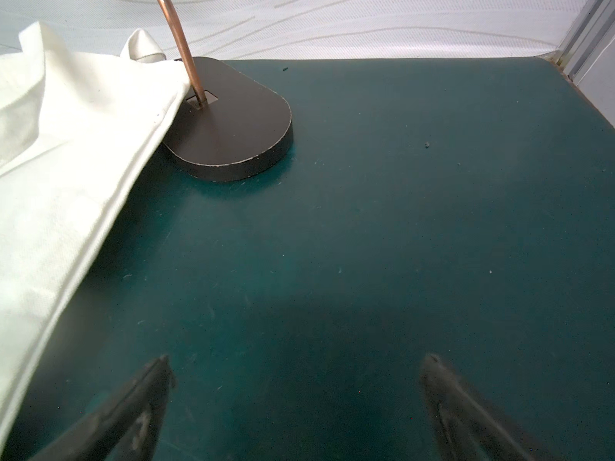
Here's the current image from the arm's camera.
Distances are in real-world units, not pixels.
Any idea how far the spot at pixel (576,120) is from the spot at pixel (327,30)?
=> around 302mm
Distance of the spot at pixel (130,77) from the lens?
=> around 230mm
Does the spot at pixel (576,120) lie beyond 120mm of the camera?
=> yep
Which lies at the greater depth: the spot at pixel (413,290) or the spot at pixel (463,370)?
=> the spot at pixel (413,290)
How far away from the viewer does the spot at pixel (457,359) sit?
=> around 159mm
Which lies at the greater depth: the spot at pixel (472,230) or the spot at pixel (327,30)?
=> the spot at pixel (327,30)
